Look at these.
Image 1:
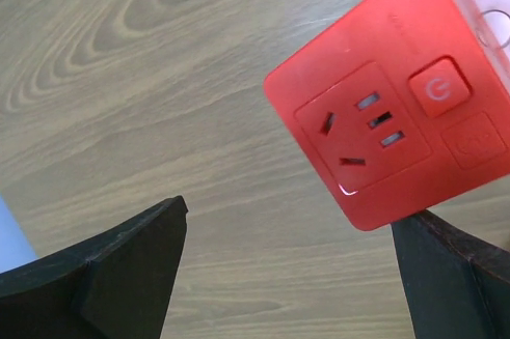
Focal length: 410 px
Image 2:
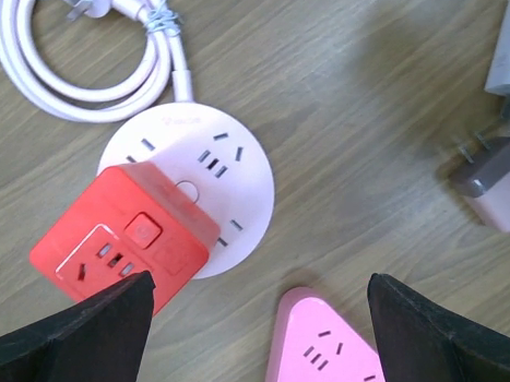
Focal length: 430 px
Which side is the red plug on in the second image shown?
left
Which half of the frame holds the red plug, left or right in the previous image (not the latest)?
right
